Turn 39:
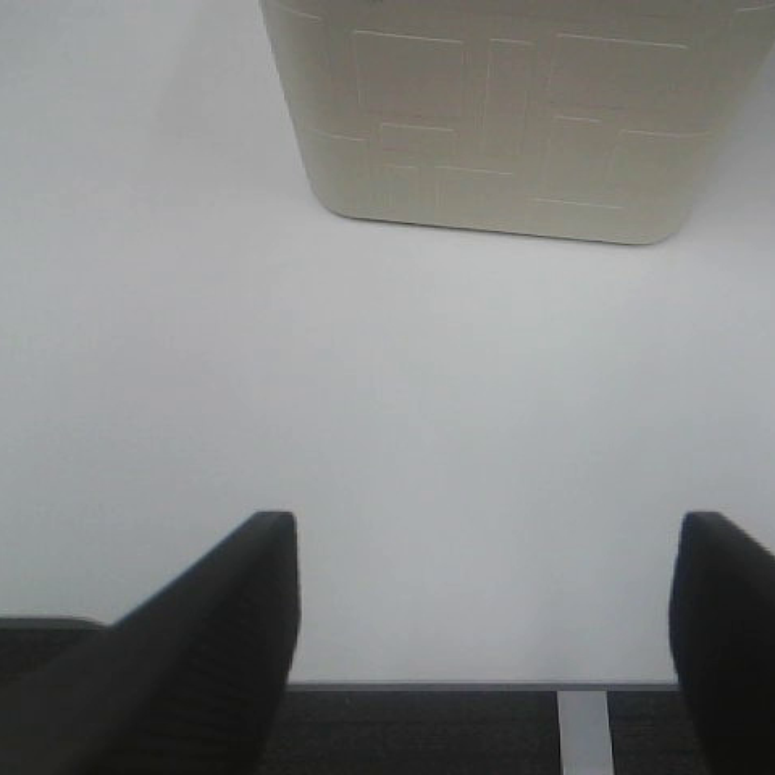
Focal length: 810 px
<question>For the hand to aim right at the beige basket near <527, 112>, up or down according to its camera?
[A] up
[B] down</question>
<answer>A</answer>
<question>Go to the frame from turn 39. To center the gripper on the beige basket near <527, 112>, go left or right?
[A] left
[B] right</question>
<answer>B</answer>
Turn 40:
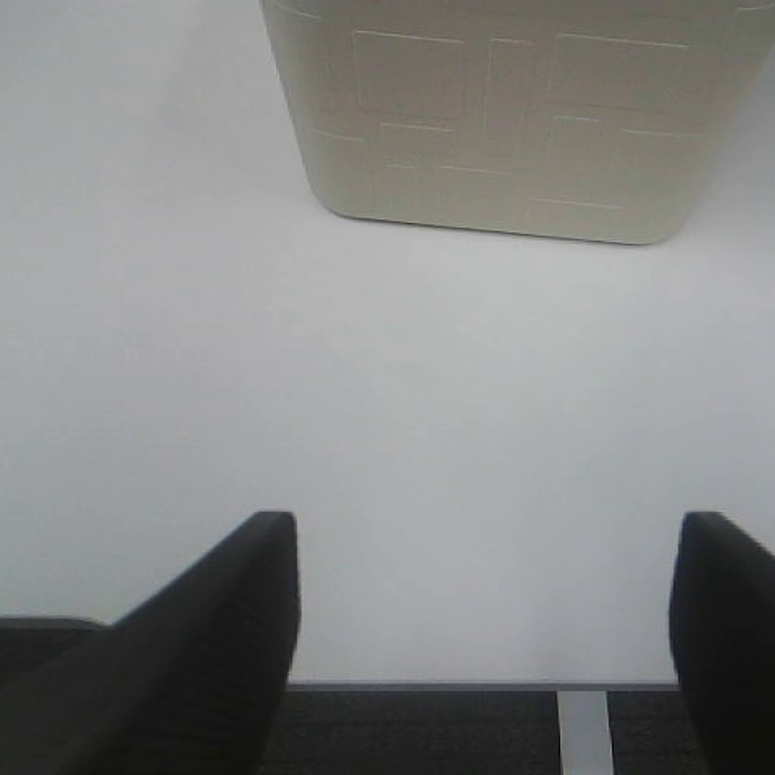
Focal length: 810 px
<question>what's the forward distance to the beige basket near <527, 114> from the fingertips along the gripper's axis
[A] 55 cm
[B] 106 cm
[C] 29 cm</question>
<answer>C</answer>
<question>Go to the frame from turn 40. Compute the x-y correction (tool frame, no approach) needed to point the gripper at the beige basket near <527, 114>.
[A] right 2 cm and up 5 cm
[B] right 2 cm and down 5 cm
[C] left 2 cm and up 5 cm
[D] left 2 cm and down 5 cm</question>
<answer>A</answer>
